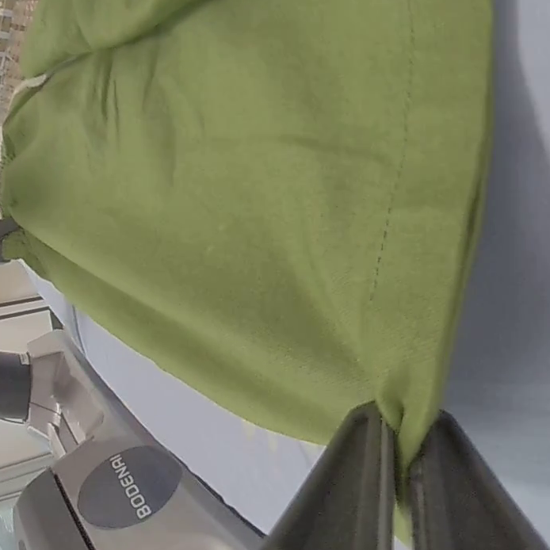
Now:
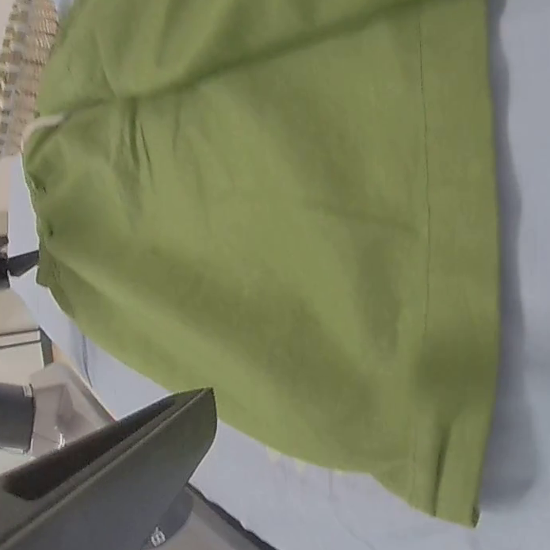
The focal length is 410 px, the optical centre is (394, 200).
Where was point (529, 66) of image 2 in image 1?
out of view
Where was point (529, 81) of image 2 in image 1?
out of view
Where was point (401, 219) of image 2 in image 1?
[381, 149]
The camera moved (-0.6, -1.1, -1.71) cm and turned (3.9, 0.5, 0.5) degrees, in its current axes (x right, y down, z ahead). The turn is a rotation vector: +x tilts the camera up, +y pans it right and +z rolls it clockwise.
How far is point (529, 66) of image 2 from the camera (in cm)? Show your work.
Same point in image 1: out of view, so can't triangulate
Estimated depth ≈ 9.8 cm
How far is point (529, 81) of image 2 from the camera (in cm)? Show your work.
Same point in image 1: out of view, so can't triangulate
Estimated depth ≈ 9.8 cm
